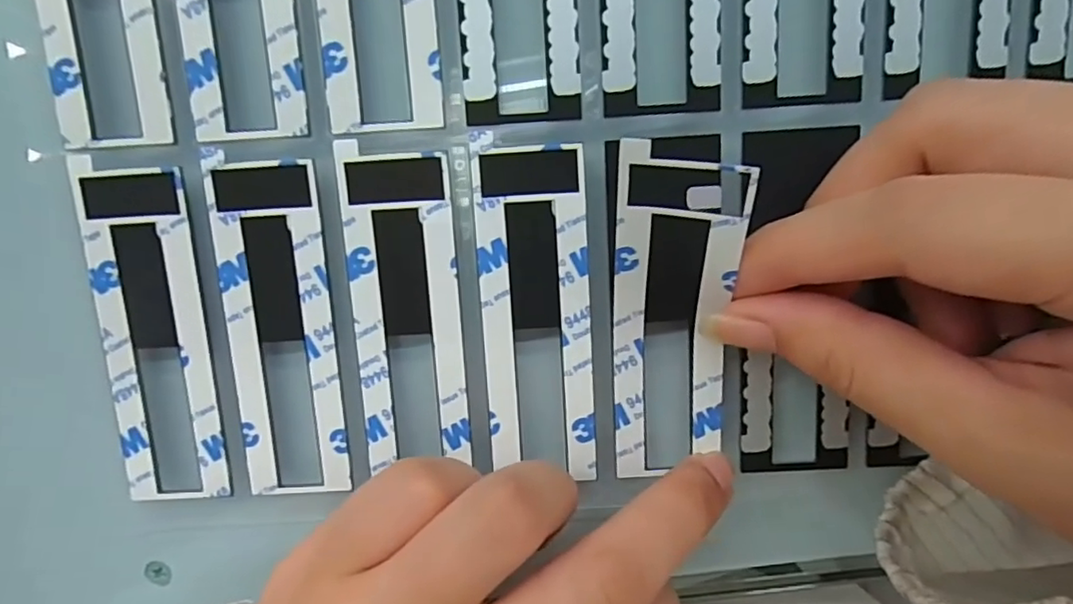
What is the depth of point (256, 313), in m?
0.15
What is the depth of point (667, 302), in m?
0.14
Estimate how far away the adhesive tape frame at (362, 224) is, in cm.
15.3
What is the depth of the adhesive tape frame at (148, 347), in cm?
15.5
